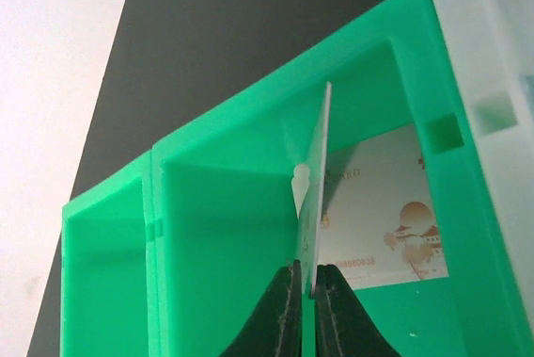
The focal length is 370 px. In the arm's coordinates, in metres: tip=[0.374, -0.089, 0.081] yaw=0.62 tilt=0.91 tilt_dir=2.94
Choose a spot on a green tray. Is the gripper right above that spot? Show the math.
Green tray: pixel (283, 90)
Where the gripper would land: (408, 265)
Error right in the picture ≈ -0.005 m
Error up in the picture ≈ 0.053 m
Picture right, in the arm's axes = (cos(yaw), sin(yaw)) = (cos(0.62), sin(0.62)) = (0.814, 0.581)
Picture up, in the arm's axes = (-sin(yaw), cos(yaw)) = (-0.581, 0.814)
Move = error right · picture right + error up · picture up = -0.005 · (0.814, 0.581) + 0.053 · (-0.581, 0.814) = (-0.035, 0.040) m
Goal = tip + move = (0.374, -0.089) + (-0.035, 0.040) = (0.339, -0.049) m
Length of the move = √((-0.035)² + 0.040²) = 0.053 m
Lined up (within 0.02 m)? 0.053 ≥ 0.02, so no
